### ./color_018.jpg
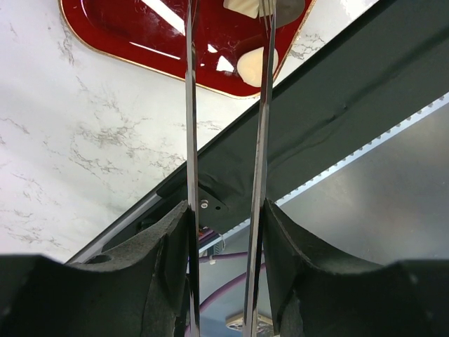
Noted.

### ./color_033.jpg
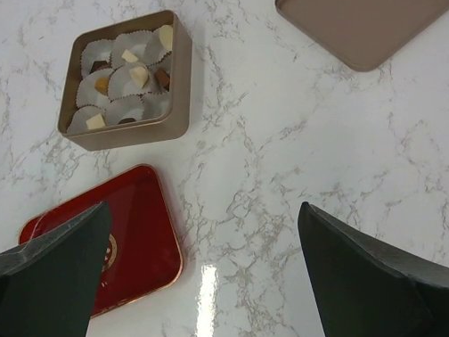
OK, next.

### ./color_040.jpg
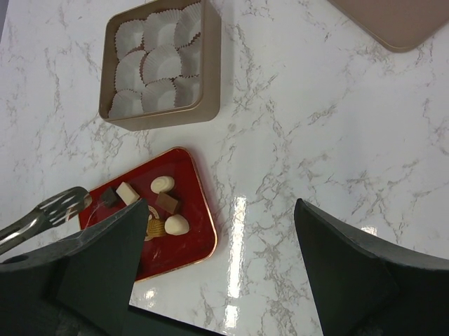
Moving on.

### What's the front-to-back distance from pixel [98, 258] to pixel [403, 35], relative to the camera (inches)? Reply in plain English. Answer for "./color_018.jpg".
by 6.3 in

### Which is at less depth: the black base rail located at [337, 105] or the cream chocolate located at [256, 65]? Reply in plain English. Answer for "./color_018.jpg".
The cream chocolate is closest.

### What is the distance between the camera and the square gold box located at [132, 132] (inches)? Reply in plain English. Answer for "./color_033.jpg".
Roughly 18.5 in.

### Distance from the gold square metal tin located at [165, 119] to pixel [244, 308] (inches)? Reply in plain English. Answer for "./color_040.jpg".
Just about 11.2 in.

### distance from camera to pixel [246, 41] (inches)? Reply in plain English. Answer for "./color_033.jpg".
I'd estimate 20.1 in.

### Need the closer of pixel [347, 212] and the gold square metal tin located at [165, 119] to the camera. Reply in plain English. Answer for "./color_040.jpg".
pixel [347, 212]

